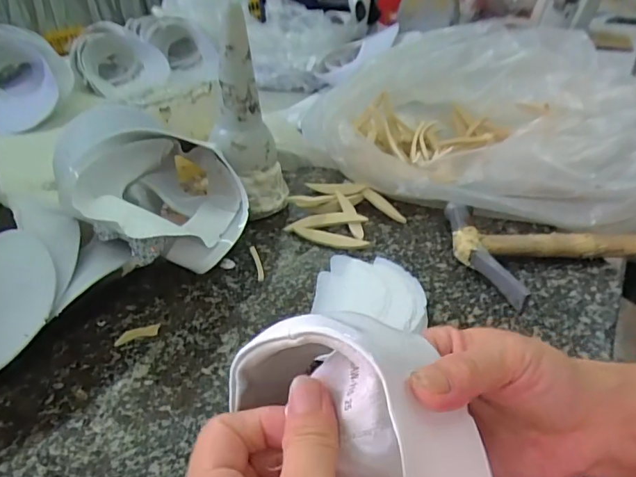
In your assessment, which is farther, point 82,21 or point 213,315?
point 82,21

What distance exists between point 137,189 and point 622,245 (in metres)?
0.449

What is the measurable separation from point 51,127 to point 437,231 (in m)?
0.601

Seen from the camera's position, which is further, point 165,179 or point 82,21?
point 82,21

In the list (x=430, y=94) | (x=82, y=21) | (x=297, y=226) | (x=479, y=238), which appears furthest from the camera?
(x=82, y=21)

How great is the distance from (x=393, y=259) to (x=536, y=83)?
1.001ft

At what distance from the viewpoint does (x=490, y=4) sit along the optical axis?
145.4 cm

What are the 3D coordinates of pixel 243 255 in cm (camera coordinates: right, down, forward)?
(-7.1, 1.6, 44.6)

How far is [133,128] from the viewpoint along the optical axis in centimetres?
39.9

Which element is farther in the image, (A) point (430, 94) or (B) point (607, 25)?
(B) point (607, 25)

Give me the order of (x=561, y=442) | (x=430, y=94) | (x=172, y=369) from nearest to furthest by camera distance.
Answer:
(x=561, y=442), (x=172, y=369), (x=430, y=94)

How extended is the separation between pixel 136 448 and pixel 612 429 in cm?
26.1

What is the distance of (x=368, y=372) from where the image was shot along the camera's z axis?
16.4cm

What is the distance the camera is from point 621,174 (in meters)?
0.437

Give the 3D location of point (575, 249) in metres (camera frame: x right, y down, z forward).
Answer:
(0.241, 0.010, 0.430)

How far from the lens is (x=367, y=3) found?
1239 millimetres

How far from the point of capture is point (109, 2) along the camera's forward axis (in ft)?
7.270

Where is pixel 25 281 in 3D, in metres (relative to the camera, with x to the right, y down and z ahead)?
(-0.203, 0.030, 0.330)

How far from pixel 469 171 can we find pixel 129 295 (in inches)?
13.56

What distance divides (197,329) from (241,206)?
0.376 ft

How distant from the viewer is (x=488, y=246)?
426 mm

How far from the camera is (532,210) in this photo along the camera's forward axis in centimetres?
45.5

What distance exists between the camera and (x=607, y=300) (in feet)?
1.285
